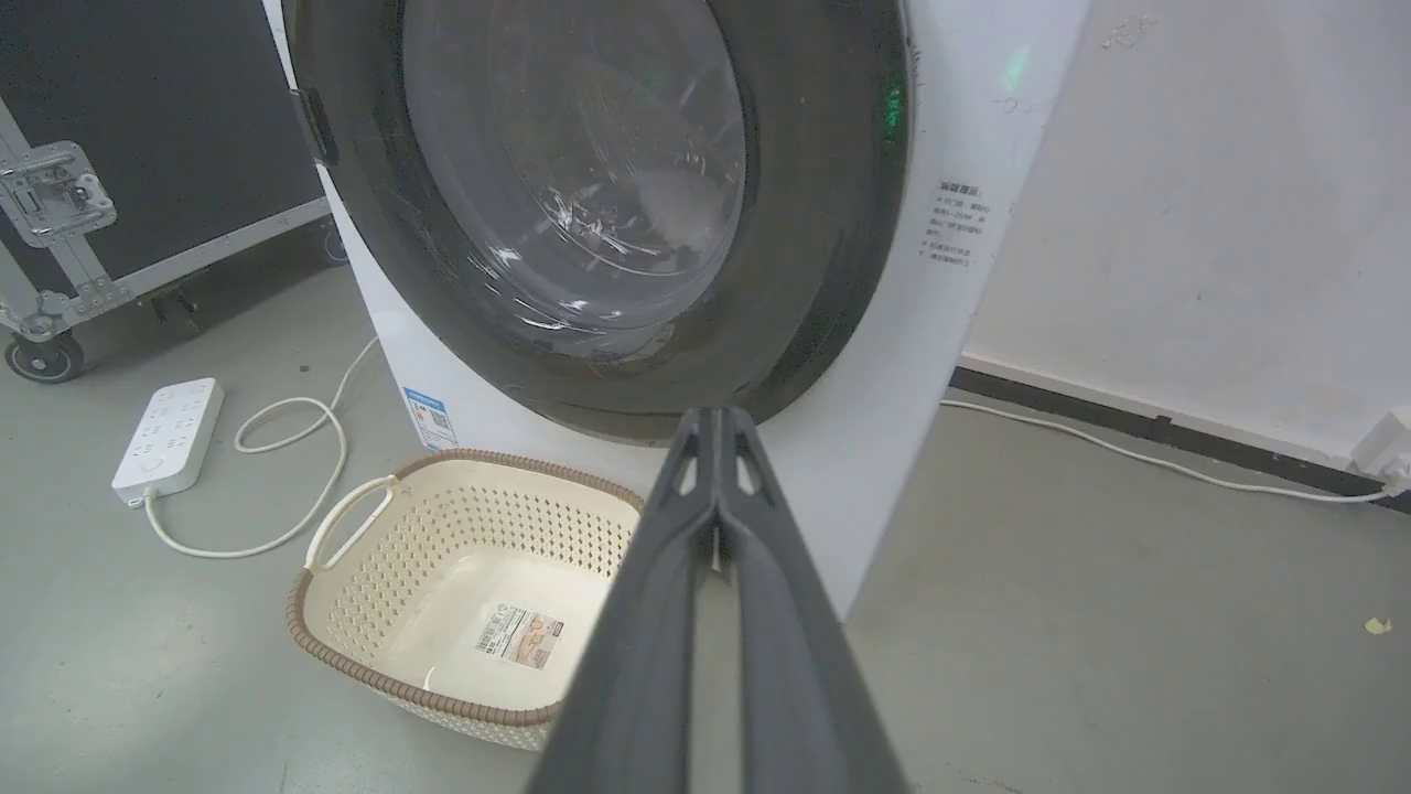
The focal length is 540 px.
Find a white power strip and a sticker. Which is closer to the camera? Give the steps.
White power strip: at (163, 455), depth: about 73.7 cm
Sticker: at (521, 632), depth: about 58.6 cm
Depths: 58.6 < 73.7
Closer: sticker
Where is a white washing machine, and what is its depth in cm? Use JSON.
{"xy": [674, 194], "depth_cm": 41.7}
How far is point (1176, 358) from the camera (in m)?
0.767
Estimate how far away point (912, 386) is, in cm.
37.7
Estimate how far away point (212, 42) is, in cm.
84.8
